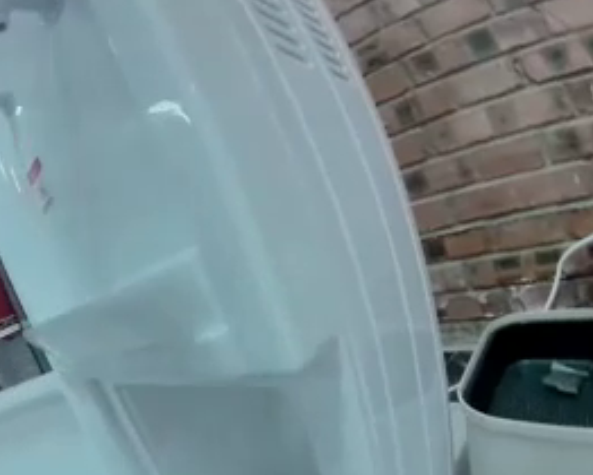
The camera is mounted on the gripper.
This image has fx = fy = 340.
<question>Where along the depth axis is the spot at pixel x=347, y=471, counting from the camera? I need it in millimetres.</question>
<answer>170 mm</answer>
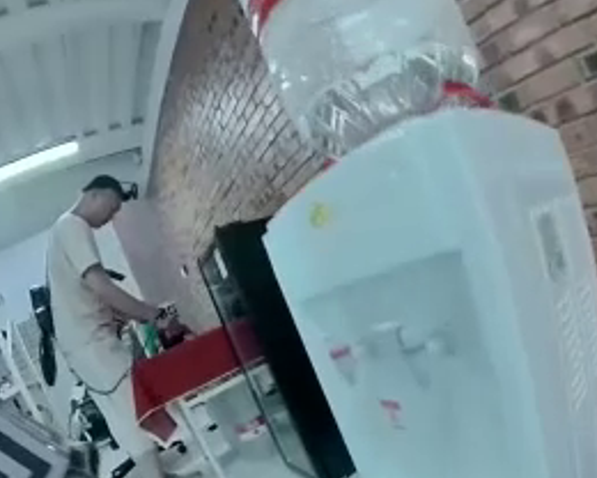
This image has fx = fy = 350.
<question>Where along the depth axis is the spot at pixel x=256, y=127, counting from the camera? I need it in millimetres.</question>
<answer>1601 mm</answer>
